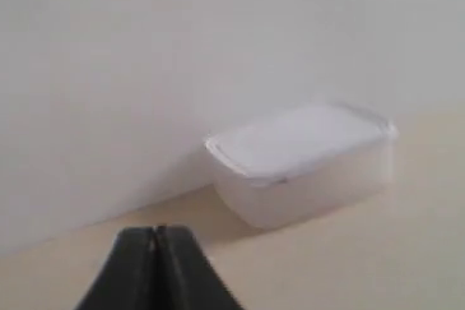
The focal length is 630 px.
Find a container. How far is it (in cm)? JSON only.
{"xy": [303, 162], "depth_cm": 62.7}
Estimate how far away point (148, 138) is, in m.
0.717
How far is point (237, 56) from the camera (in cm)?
71.8
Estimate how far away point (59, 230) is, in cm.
71.8
